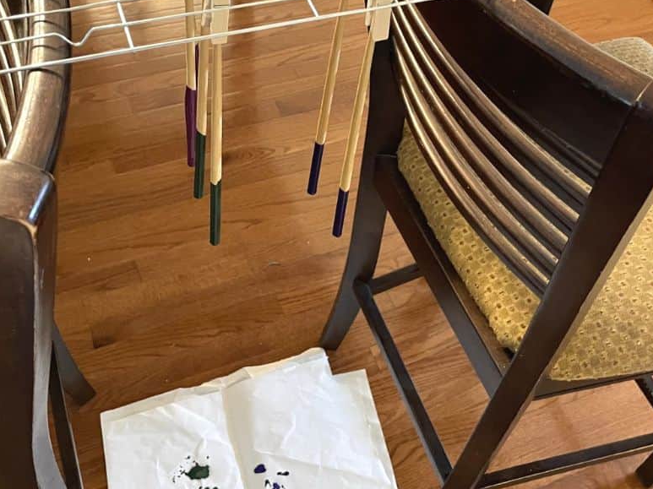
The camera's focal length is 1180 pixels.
**Report the depth value at the paint-dipped chopstick tip near [190, 125]. Tell me briefly.**
Roughly 88.4 centimeters from the viewpoint.

**How far apart, point to point, are the paint-dipped chopstick tip near [190, 125] and the spot at pixel [124, 387]? Tell me briefly.**
Straight line: 39.6 centimeters.

**Checking: how far is the spot at pixel [108, 459] from the spot at pixel [643, 349]? Tell me briefly.**
Roughly 51.9 centimeters.

**Work out which of the spot at pixel [593, 345] and the spot at pixel [124, 387] is closer to the camera. Answer in a sentence.**
The spot at pixel [593, 345] sits closer.

**Can you tell me whether the spot at pixel [643, 349] or the spot at pixel [108, 459] is closer to the camera? Tell me briefly.**
The spot at pixel [643, 349], I think.

